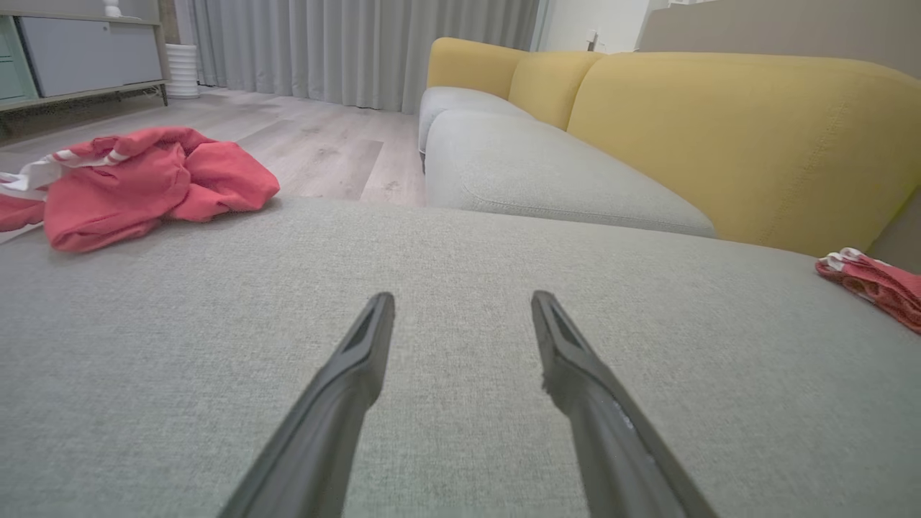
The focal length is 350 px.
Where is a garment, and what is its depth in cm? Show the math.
Position in the image: (142, 177)
Edge pixels: (122, 136), (145, 233)
Apparent size = sqrt((145 - 122)^2 + (233 - 136)^2) = 100 px
Actual size ≈ 7.6 cm
Depth = focal length * actual size / apparent size = 350 * 7.6 / 100 = 26.6 cm
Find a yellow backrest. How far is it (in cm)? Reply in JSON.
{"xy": [775, 135], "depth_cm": 65.8}
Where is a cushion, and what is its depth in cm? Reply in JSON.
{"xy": [509, 166], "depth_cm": 72.7}
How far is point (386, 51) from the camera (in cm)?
319.5
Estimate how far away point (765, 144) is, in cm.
67.4
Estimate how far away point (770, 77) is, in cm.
68.8
